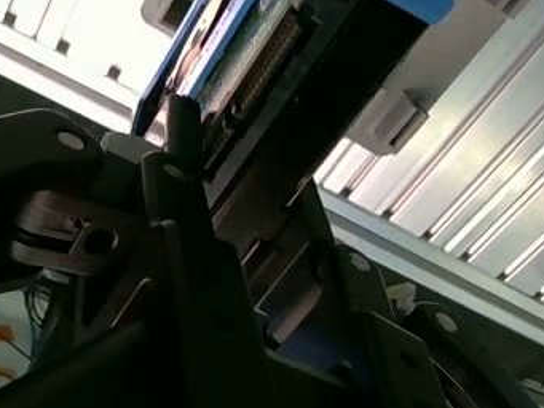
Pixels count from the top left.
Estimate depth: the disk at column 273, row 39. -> 138 millimetres
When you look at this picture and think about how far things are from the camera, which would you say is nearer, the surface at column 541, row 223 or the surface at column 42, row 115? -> the surface at column 42, row 115
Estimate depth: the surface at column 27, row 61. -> 434 millimetres
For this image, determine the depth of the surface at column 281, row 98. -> 133 millimetres
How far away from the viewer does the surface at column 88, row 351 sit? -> 79 millimetres
